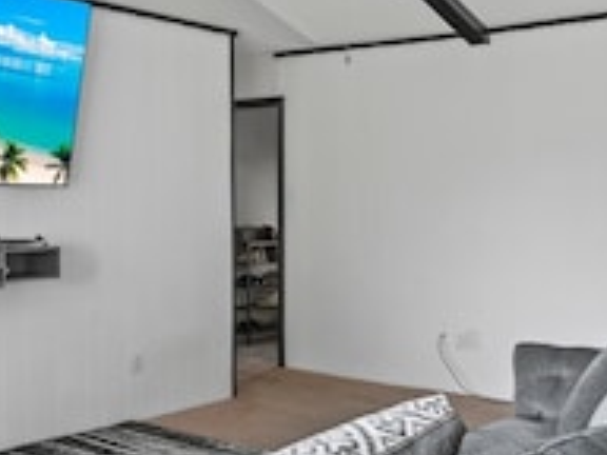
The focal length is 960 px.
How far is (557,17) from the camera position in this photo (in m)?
5.78

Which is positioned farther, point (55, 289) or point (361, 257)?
point (361, 257)

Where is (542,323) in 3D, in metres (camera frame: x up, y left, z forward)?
(-0.58, -1.45, 5.98)

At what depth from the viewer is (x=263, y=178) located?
872 cm

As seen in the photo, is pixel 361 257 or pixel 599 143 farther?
pixel 361 257

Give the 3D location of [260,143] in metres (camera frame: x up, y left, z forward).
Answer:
(0.77, 0.40, 8.70)

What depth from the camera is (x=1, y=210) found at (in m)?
4.79

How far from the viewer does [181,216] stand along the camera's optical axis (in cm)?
586

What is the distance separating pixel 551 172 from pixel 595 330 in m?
0.98

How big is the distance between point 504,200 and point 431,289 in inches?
30.8

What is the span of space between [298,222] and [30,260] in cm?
263

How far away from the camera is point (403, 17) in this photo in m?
6.12

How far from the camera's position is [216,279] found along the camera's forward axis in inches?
242

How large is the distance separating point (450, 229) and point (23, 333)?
9.32 ft

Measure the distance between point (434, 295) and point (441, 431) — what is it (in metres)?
4.57

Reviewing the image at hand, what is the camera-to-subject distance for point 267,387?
653cm

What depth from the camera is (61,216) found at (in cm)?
512

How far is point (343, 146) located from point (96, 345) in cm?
243

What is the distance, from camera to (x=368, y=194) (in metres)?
6.73

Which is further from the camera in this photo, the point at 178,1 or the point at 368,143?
the point at 368,143

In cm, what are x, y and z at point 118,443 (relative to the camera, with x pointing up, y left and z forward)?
(-112, 97, 501)
